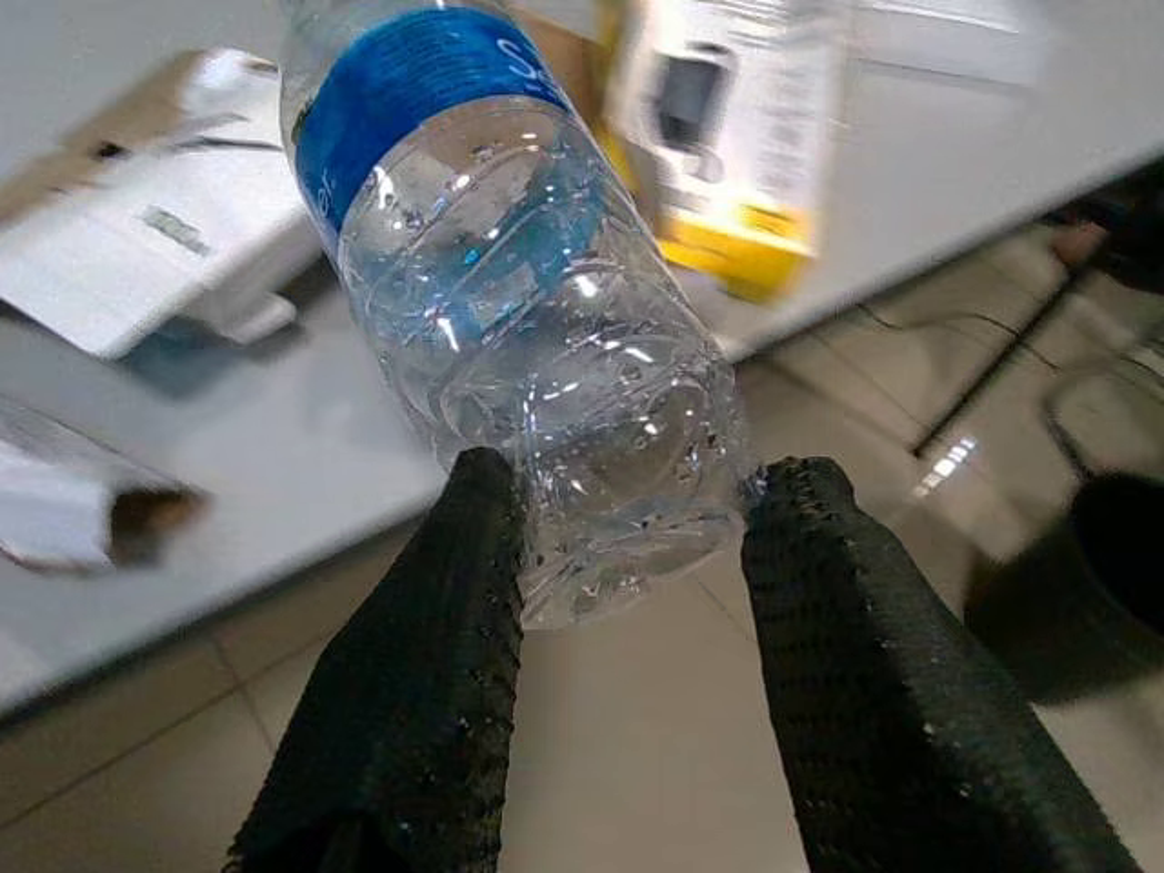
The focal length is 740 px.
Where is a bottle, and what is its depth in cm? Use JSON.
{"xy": [522, 313], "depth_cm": 10.6}
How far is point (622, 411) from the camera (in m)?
0.099
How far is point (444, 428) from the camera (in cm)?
11.1
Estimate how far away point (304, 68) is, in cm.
13.1
